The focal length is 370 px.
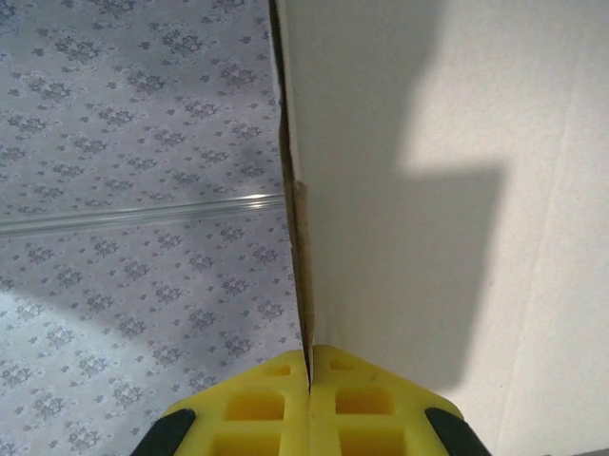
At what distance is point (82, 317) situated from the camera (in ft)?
2.29

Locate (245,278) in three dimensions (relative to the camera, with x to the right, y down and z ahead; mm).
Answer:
(-121, 101, 743)

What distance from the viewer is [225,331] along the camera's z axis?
693mm

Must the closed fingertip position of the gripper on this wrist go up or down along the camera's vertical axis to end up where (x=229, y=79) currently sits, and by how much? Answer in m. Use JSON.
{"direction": "up", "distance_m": 0.253}

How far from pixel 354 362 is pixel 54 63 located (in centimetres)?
57.9

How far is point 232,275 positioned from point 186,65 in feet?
1.31

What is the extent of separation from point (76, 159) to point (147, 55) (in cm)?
26.6

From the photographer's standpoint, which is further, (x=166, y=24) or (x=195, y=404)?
(x=166, y=24)

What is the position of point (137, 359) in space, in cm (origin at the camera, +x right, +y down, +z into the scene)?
(-30.3, 23.7, 66.4)

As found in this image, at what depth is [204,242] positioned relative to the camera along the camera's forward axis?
0.78 m

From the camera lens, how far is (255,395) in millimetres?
72

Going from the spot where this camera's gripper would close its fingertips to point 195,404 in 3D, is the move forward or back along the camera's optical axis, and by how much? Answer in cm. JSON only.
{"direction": "back", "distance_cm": 2.5}

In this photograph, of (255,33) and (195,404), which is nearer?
(195,404)

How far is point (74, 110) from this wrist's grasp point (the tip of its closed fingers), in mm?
612

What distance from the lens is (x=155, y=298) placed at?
71.8cm

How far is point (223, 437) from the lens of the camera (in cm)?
6.0

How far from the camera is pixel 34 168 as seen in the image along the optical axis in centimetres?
64.7

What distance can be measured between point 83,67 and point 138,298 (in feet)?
1.37

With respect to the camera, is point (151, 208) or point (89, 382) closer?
point (89, 382)

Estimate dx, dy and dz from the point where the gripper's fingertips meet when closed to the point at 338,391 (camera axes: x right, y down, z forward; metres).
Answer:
(0.005, -0.004, -0.022)

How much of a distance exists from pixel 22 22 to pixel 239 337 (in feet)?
1.82

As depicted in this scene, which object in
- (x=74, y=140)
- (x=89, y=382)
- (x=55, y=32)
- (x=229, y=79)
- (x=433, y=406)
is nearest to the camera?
(x=433, y=406)

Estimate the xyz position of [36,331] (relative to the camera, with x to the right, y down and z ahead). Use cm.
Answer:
(-50.0, 19.1, 68.4)

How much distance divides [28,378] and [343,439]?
2.625 feet

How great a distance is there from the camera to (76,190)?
716 millimetres

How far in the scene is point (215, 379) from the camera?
0.65 meters

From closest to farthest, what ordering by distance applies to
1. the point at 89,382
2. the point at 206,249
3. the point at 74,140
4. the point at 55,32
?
1. the point at 55,32
2. the point at 74,140
3. the point at 89,382
4. the point at 206,249
